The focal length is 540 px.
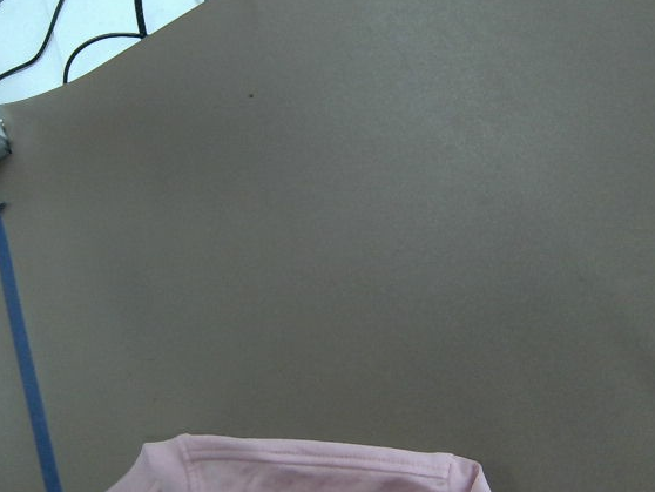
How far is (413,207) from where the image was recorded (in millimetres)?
272

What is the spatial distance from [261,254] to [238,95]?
98 mm

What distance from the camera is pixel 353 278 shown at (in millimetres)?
271

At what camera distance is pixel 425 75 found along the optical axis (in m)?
0.287

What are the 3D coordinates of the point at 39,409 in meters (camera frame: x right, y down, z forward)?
(-0.163, 0.093, 0.302)

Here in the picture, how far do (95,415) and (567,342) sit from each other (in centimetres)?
24.3

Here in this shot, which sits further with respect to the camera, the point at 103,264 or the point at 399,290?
the point at 103,264

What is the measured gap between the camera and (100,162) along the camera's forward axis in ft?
1.087

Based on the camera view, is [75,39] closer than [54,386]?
No

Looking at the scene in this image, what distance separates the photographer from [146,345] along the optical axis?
293 millimetres

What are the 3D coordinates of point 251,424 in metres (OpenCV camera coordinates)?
(-0.038, 0.088, 0.267)

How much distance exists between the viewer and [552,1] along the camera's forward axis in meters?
0.278

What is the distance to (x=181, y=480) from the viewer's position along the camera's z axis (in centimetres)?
26.9

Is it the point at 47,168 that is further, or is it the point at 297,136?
the point at 47,168

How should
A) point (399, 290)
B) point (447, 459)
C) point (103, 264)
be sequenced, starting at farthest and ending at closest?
point (103, 264)
point (399, 290)
point (447, 459)

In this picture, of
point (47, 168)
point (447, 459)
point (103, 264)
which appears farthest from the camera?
point (47, 168)

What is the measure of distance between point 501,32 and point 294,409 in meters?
0.217

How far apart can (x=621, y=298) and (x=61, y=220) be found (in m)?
0.307

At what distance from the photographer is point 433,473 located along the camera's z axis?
238mm

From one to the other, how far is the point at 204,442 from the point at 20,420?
0.118 metres

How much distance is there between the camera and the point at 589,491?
0.224 metres

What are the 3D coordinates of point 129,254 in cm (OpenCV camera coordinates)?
(-11.4, 0.5, 30.9)

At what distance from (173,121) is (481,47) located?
7.04 inches
